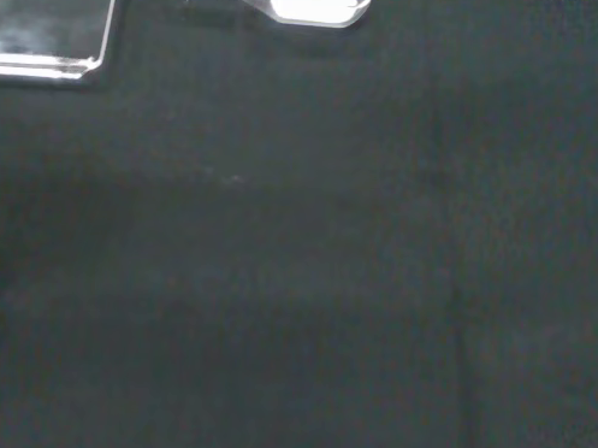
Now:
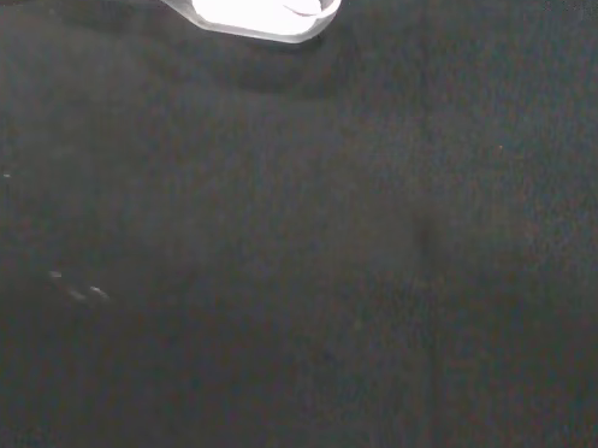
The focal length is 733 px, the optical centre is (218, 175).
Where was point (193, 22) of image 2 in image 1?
[275, 19]
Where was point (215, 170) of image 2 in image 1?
[300, 105]
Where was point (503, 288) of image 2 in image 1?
[488, 160]
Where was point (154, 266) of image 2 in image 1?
[270, 162]
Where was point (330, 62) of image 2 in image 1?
[366, 36]
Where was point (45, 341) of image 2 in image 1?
[211, 205]
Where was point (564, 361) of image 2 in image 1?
[529, 198]
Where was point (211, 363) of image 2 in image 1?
[311, 211]
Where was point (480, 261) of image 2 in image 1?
[473, 146]
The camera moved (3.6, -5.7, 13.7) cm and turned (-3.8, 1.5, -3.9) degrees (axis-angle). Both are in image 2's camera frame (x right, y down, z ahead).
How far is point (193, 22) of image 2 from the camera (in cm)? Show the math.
Match in image 1: (275, 19)
Lens distortion: small
Without the rotation = (275, 19) rotated by (3.8, -1.5, 3.9) degrees = (269, -29)
Parallax in x = 269 - 193 = 76 px
Pixels from centre = 269 - 218 = 51 px
Depth = (focal length · move right - pixels from centre · move ahead) / parallax = (733 · 3.6 - 51 · 13.7) / 76 = (2638.8 - 698.7) / 76 = 1940.1 / 76 = 25.5 cm
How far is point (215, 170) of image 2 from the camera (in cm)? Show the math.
Match in image 1: (300, 105)
Lens distortion: small
Without the rotation = (300, 105) rotated by (3.8, -1.5, 3.9) degrees = (287, 61)
Parallax in y = 61 - 170 = -109 px
Pixels from centre = 61 - 175 = -114 px
Depth = (focal length · move down - pixels from centre · move ahead) / parallax = (733 · (-5.7) - (-114) · 13.7) / (-109) = (-4178.1 - (-1561.8)) / (-109) = -2616.3 / (-109) = 24.0 cm
